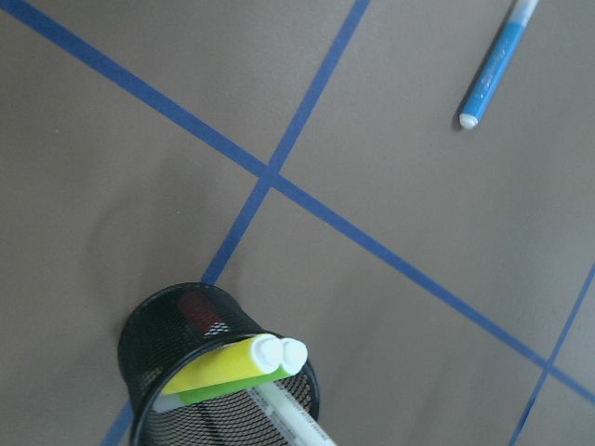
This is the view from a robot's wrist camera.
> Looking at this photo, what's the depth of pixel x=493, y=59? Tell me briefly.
The camera is separated from pixel x=493, y=59 by 35.9 centimeters.
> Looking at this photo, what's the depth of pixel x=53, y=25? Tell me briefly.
The camera is separated from pixel x=53, y=25 by 22.4 centimeters.
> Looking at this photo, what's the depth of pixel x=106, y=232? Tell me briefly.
The camera is separated from pixel x=106, y=232 by 24.9 centimeters.
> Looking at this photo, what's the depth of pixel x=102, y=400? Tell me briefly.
The camera is separated from pixel x=102, y=400 by 26.1 centimeters.
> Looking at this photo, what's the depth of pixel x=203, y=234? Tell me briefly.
The camera is separated from pixel x=203, y=234 by 27.6 centimeters.
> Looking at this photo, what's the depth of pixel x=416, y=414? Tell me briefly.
The camera is separated from pixel x=416, y=414 by 38.8 centimeters.
